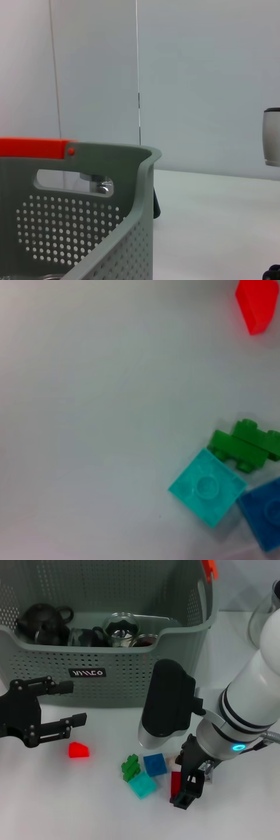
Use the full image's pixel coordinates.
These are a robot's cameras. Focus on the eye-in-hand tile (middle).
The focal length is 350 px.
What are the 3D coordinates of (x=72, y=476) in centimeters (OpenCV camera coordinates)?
(-3.9, 3.3, 20.6)

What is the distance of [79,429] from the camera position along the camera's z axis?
8.38 inches

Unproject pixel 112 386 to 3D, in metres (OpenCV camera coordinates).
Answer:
(-0.017, -0.021, 0.218)

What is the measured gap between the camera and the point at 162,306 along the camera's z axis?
230mm

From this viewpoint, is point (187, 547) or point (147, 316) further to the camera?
point (147, 316)

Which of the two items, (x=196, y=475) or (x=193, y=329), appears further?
(x=193, y=329)

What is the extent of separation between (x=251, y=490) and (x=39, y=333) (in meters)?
0.159

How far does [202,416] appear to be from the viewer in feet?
0.693

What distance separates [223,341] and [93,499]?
0.411 ft

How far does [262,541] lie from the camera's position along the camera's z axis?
183 millimetres

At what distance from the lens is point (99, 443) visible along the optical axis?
0.210 m

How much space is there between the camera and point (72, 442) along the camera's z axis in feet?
0.692

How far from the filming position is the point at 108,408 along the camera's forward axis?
0.215 metres

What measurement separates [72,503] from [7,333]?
0.115m

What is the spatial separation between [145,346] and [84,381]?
45 mm

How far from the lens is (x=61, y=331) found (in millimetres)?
228

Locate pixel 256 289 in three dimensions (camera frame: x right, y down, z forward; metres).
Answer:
(0.070, -0.078, 0.211)

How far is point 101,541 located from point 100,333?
12.6 centimetres

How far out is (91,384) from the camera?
0.219 m

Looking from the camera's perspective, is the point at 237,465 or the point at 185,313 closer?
the point at 237,465

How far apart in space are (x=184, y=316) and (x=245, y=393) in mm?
64
